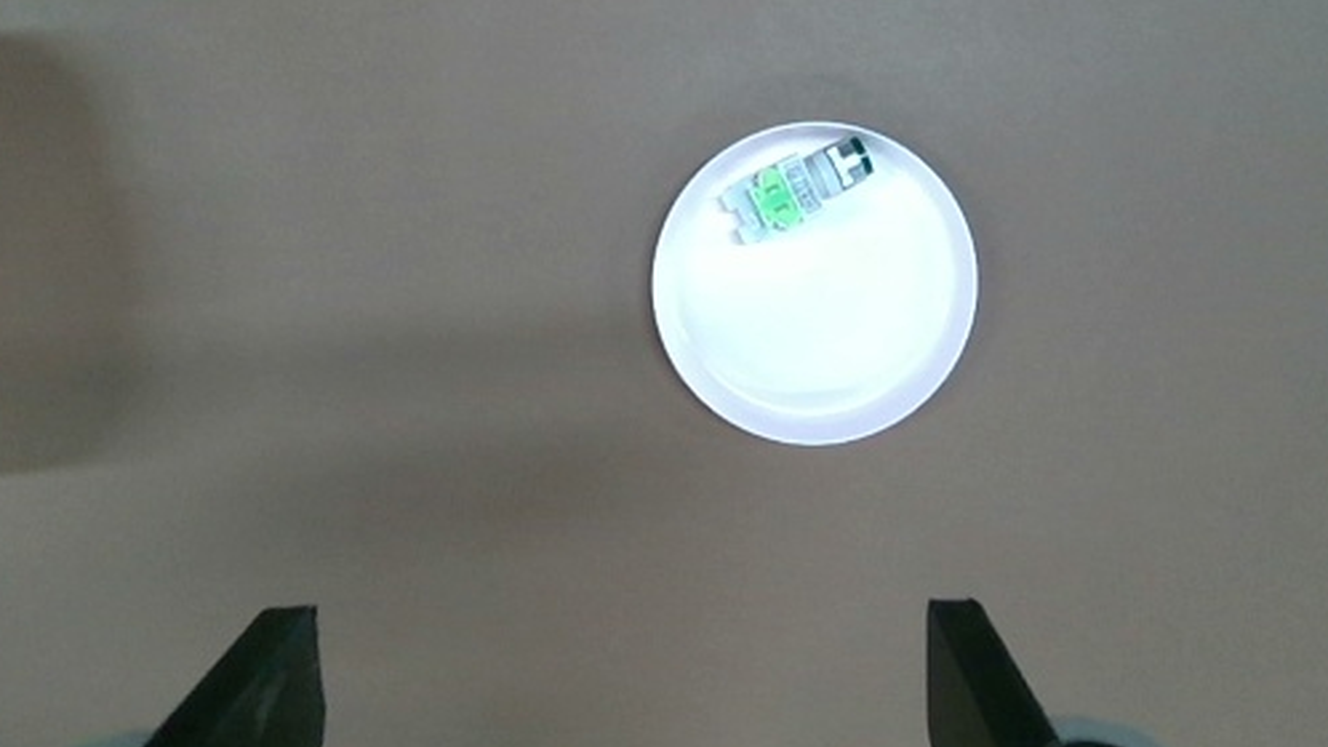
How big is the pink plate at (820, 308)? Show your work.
Real span ≈ 18.5 cm
Edge pixels: (652, 284), (977, 284)
Span in pixels = 977 − 652 = 325 px
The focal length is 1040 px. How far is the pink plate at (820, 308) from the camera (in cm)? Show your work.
Distance from the camera = focal length × real span / span in pixels = 1040 × 18.5 / 325 = 59.2 cm
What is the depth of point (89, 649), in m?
0.619
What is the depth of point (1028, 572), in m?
0.615
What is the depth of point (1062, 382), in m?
0.606
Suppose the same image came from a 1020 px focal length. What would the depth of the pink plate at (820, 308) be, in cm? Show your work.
Distance from the camera = focal length × real span / span in pixels = 1020 × 18.5 / 325 = 58.1 cm
